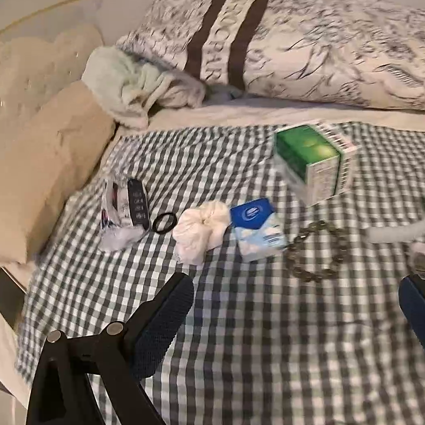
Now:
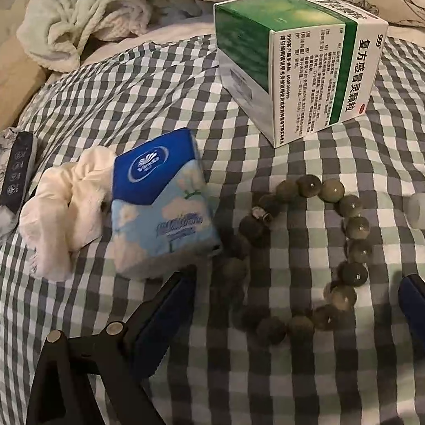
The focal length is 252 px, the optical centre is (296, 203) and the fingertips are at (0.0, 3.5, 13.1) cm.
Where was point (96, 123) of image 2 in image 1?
[196, 183]
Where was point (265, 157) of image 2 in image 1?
[302, 212]
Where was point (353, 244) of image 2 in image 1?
[340, 247]
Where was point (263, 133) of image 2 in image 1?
[300, 200]
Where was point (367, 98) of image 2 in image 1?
[351, 180]
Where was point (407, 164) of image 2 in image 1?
[369, 214]
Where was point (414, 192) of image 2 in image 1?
[370, 227]
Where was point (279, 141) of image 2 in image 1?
[308, 204]
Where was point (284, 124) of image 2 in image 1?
[311, 198]
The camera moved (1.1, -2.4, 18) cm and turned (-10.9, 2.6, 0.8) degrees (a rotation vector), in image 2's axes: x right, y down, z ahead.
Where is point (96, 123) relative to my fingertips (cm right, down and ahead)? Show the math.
In image 1: (196, 183)
Lens distortion: too large to triangulate
Depth ≈ 16.9 cm
Right of the camera ≈ -18.3 cm
Down from the camera ≈ -7.4 cm
Offset = (right, down, depth) - fingertips = (-18.3, -7.4, 16.9) - (0.0, 3.5, 13.1) = (-18.3, -10.9, 3.8) cm
Would closing now pinch that exact spot? no
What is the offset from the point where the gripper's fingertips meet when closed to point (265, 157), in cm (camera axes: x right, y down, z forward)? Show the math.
In image 1: (302, 212)
Lens distortion: small
Without the rotation = (302, 212) rotated by (10.9, -2.6, -0.8) degrees = (290, 164)
Shift in x = 290 - 265 = 25 px
Pixels from centre = 290 - 296 = -6 px
Depth = (focal length · move right - pixels from centre · move ahead) / shift = (252 · 1.1 - (-6) · 18) / 25 = (277.2 - (-108)) / 25 = 385.2 / 25 = 15.4 cm
Right of the camera = (x - centre x) · depth / focal length = (265 - 296) · 15.4 / 252 = -1.9 cm
Down from the camera = (y - centre y) · depth / focal length = (157 - 203) · 15.4 / 252 = -2.8 cm
Offset = (right, down, depth) - fingertips = (-1.9, -2.8, 15.4) - (0.0, 3.5, 13.1) = (-1.9, -6.3, 2.3) cm
Would closing now pinch that exact spot? no
